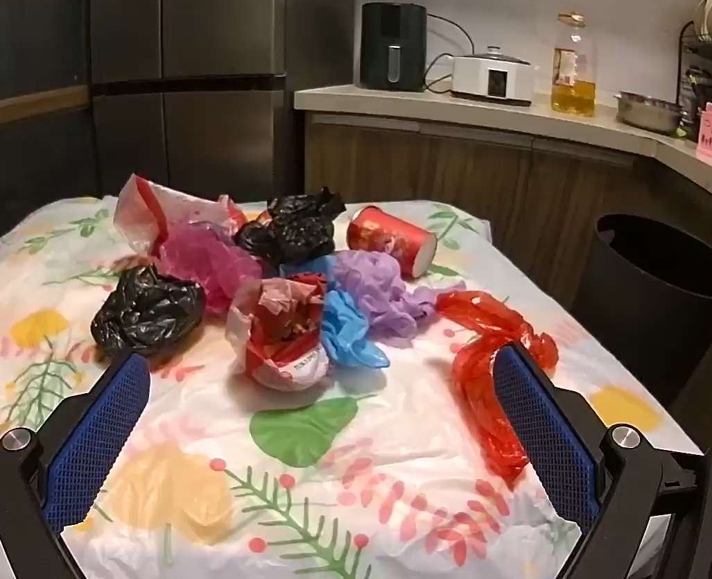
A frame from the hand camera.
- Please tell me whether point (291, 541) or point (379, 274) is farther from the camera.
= point (379, 274)
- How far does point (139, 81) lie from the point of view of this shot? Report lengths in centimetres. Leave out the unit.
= 101.4
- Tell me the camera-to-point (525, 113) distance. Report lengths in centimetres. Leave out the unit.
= 91.3
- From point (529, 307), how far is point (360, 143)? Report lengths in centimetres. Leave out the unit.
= 77.2
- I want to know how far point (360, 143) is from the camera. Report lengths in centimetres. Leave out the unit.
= 107.7
